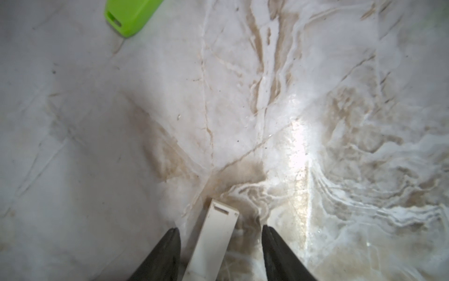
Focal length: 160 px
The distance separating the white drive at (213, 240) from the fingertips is 1.2 centimeters.
